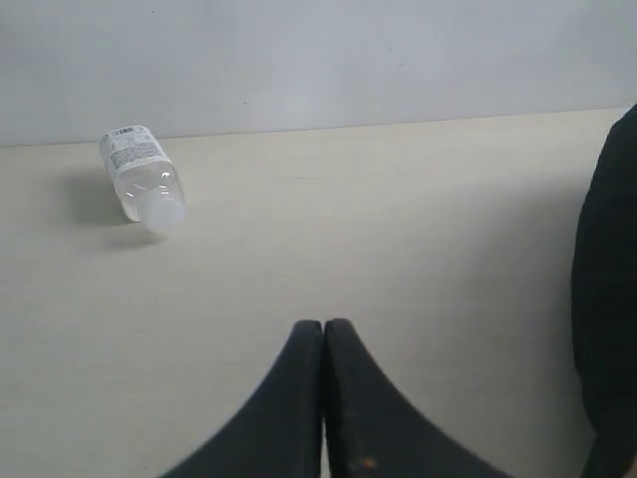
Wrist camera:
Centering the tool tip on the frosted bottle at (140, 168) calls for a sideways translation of 16 centimeters to the left.
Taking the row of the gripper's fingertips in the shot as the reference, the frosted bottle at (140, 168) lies above it.
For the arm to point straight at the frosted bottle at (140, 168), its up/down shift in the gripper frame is 4 centimeters down.
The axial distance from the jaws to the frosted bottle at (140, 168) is 33 centimeters.
